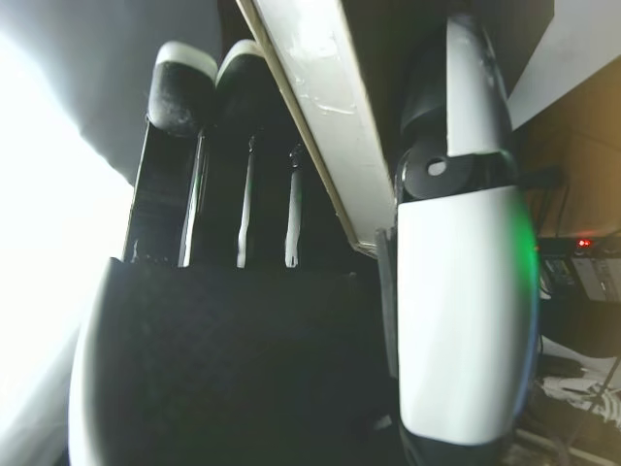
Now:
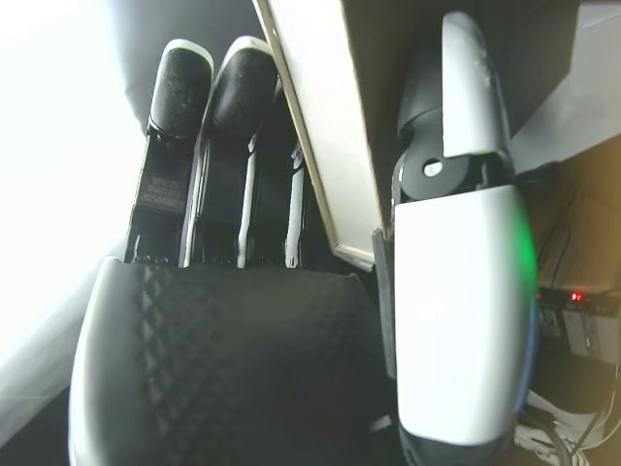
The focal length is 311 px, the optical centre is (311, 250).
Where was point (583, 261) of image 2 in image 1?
[586, 205]
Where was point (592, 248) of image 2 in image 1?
[593, 190]
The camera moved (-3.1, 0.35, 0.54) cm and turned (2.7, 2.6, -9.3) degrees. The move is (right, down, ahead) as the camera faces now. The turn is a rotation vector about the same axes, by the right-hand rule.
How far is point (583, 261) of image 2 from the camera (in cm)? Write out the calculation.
Match in image 1: (586, 205)
Lens distortion: too large to triangulate
Depth by eye: about 56.2 cm
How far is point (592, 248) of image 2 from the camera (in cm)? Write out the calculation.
Match in image 1: (593, 190)
Lens distortion: too large to triangulate
Depth by eye: about 56.1 cm
